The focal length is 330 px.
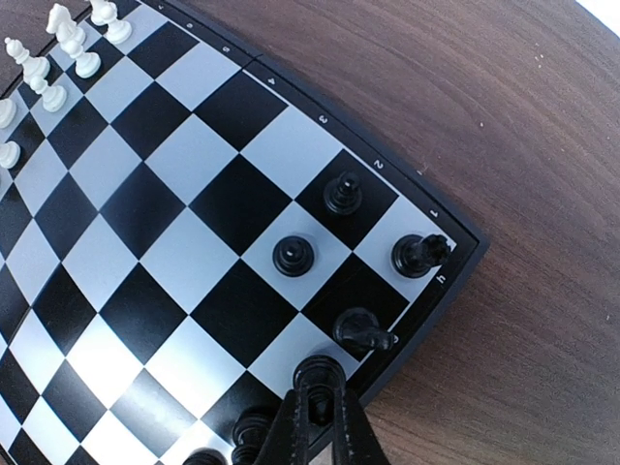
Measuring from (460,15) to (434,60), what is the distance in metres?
0.057

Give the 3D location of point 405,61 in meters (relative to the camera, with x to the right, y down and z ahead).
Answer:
(0.052, -0.097, 0.168)

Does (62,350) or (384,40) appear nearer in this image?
(62,350)

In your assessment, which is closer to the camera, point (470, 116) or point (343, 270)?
point (343, 270)

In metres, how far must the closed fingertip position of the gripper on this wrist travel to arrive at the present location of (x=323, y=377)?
0.015

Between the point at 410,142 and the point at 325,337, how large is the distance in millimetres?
103

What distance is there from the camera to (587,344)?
143 millimetres

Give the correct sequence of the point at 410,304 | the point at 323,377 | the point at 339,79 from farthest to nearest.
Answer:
the point at 339,79
the point at 410,304
the point at 323,377

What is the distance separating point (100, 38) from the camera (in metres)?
0.145

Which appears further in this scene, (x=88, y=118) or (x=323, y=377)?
(x=88, y=118)

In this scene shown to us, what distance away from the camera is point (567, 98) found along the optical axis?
0.174 metres

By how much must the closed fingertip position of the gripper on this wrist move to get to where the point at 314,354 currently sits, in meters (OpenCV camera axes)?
(-0.002, -0.006, 0.030)

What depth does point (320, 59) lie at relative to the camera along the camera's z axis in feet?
0.540

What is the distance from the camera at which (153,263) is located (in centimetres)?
12.5

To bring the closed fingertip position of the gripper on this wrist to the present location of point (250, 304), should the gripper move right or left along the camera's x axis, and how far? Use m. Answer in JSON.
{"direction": "left", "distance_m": 0.027}

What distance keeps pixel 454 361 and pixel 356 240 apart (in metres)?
0.078

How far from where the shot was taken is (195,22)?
0.489 ft

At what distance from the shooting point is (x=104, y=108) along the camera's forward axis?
0.449 ft

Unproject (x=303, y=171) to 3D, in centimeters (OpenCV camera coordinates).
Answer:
(-0.5, -2.4, 13.5)

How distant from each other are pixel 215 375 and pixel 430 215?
11.1 cm

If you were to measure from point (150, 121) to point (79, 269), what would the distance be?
76 millimetres

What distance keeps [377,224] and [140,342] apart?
4.36 inches

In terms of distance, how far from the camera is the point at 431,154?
0.517 ft

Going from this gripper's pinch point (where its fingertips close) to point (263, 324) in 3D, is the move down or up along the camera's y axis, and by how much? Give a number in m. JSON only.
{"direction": "up", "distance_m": 0.018}

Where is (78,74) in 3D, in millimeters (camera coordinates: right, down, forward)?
(-132, -88, 137)

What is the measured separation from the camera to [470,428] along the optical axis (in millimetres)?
133

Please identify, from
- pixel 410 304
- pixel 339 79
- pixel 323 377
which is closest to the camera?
pixel 323 377
